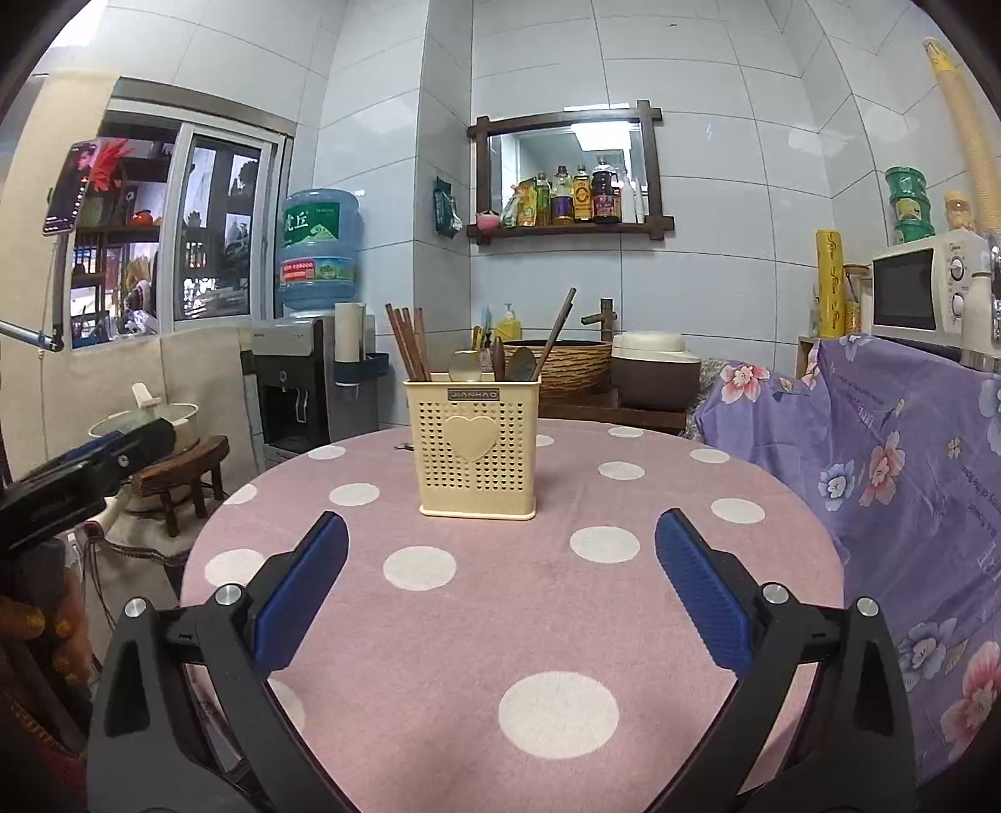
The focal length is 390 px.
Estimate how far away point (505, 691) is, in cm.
19.0
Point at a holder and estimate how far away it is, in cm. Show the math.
Pixel: (477, 448)
Edges: (413, 443), (535, 447)
Size in pixels = sqrt((535 - 413)**2 + (447 - 443)**2) = 122 px
Actual size ~ 13.0 cm
Depth = focal length * actual size / size in pixels = 390 * 13.0 / 122 = 41.6 cm
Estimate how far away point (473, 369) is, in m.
0.433
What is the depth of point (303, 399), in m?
1.045
